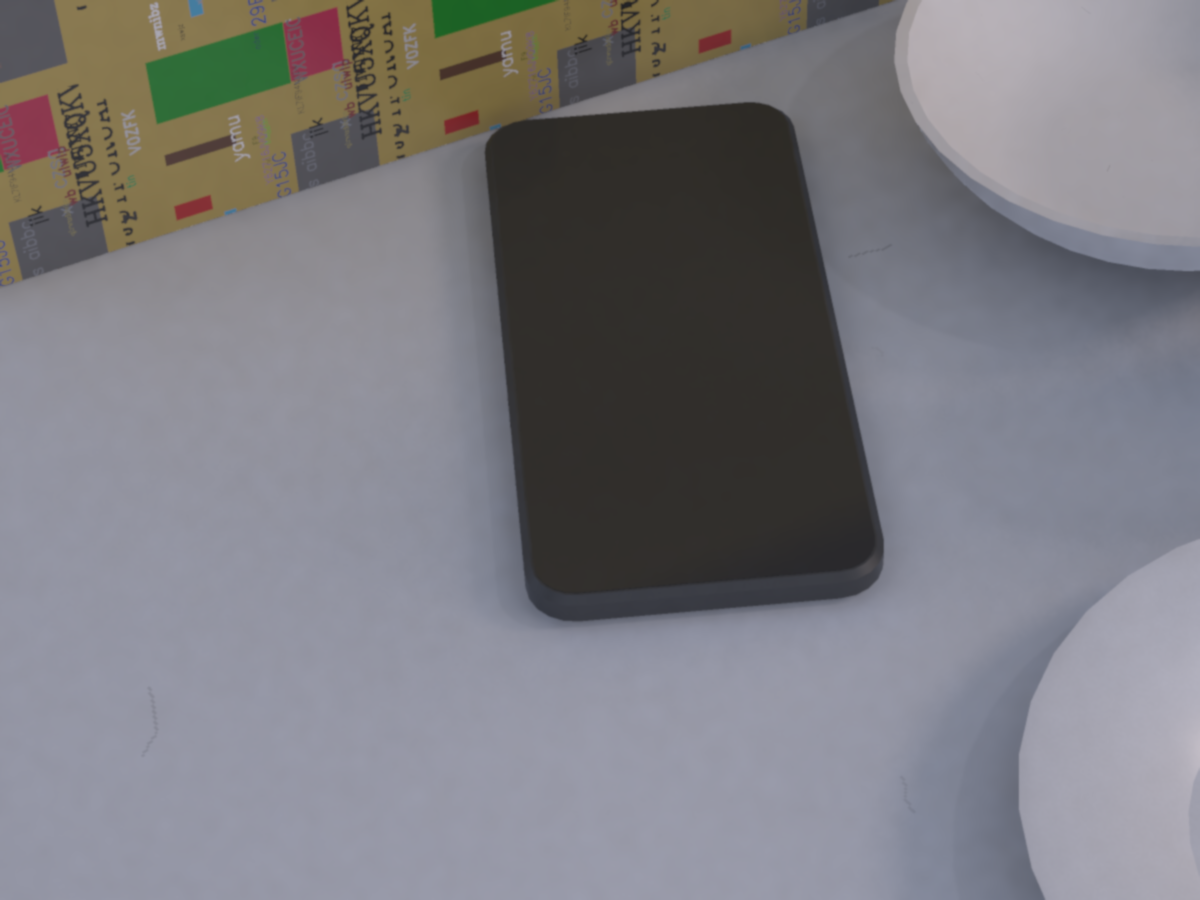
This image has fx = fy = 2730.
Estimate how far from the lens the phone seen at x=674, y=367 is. Approximately 59.8 centimetres
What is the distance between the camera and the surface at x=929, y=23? Approximately 64.9 centimetres
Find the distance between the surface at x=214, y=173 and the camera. Approximately 63.9 centimetres
